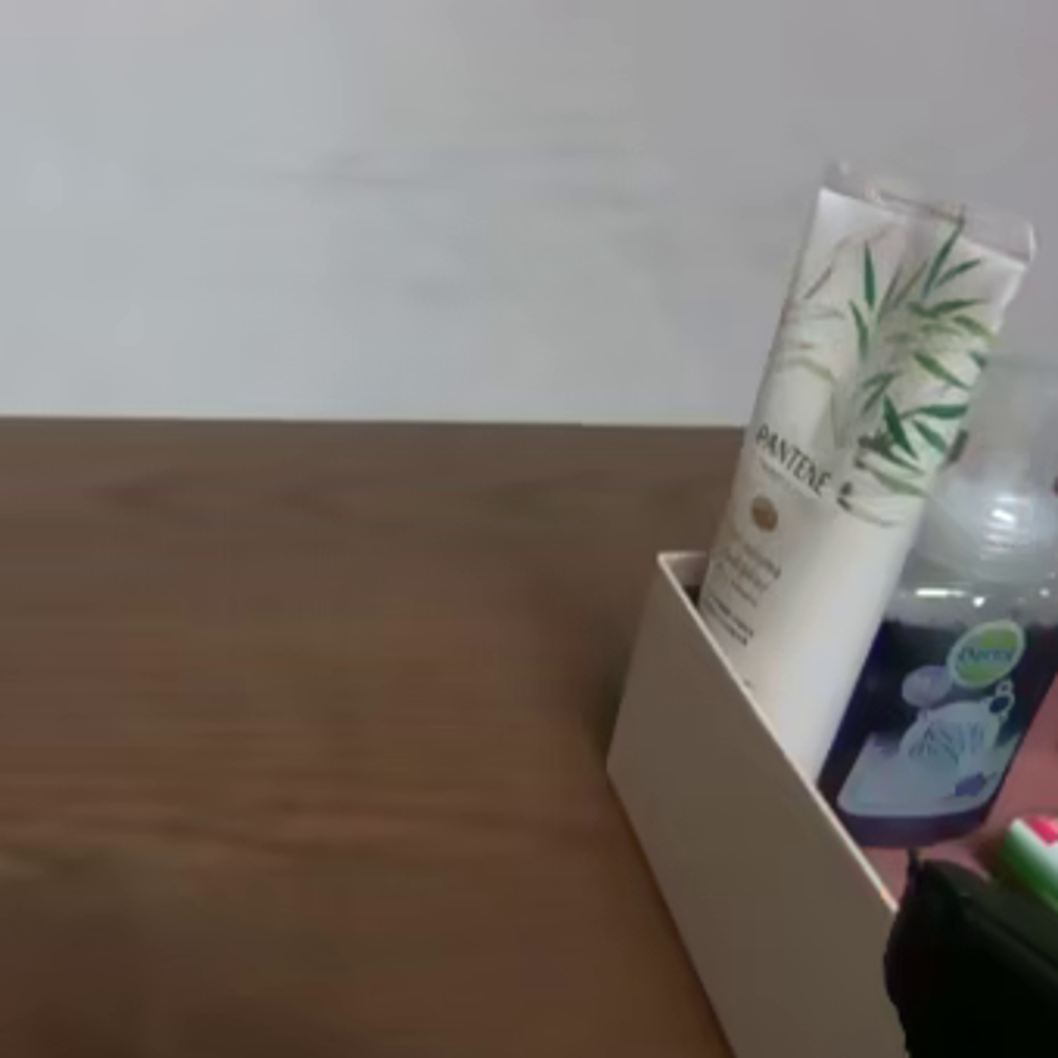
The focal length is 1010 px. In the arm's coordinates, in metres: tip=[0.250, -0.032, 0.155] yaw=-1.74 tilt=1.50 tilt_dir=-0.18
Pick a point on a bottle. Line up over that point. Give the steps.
Bottle: pixel (963, 642)
Going straight down, the gripper lands: below the image
Error right in the image ~ 0.180 m
Error up in the image ~ 0.181 m
Image right, in the arm's axes = (cos(yaw), sin(yaw)) = (cos(-1.74), sin(-1.74)) = (-0.168, -0.986)
Image up, in the arm's axes = (-sin(yaw), cos(yaw)) = (0.986, -0.168)
Move = error right * image right + error up * image up = 0.180 * (-0.168, -0.986) + 0.181 * (0.986, -0.168) = (0.148, -0.208) m
New position = tip + move = (0.250, -0.032) + (0.148, -0.208) = (0.398, -0.240) m
Distance to move = sqrt(0.148**2 + (-0.208)**2) = 0.255 m
Lined up to begin with (within 0.02 m)? 0.255 >= 0.02, so no
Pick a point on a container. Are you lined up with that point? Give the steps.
Container: pixel (726, 807)
Going straight down, the gripper lands: below the image
Error right in the image ~ 0.102 m
Error up in the image ~ 0.134 m
Image right, in the arm's axes = (cos(yaw), sin(yaw)) = (cos(-1.74), sin(-1.74)) = (-0.168, -0.986)
Image up, in the arm's axes = (-sin(yaw), cos(yaw)) = (0.986, -0.168)
Move = error right * image right + error up * image up = 0.102 * (-0.168, -0.986) + 0.134 * (0.986, -0.168) = (0.115, -0.123) m
New position = tip + move = (0.250, -0.032) + (0.115, -0.123) = (0.365, -0.155) m
Distance to move = sqrt(0.115**2 + (-0.123)**2) = 0.168 m
Lined up (within 0.02 m)? 0.168 >= 0.02, so no
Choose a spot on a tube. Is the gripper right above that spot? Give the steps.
Tube: pixel (847, 468)
Going straight down, the gripper lands: below the image
Error right in the image ~ 0.115 m
Error up in the image ~ 0.159 m
Image right, in the arm's axes = (cos(yaw), sin(yaw)) = (cos(-1.74), sin(-1.74)) = (-0.168, -0.986)
Image up, in the arm's axes = (-sin(yaw), cos(yaw)) = (0.986, -0.168)
Move = error right * image right + error up * image up = 0.115 * (-0.168, -0.986) + 0.159 * (0.986, -0.168) = (0.137, -0.140) m
New position = tip + move = (0.250, -0.032) + (0.137, -0.140) = (0.387, -0.172) m
Distance to move = sqrt(0.137**2 + (-0.140)**2) = 0.196 m
Lined up (within 0.02 m)? 0.196 >= 0.02, so no
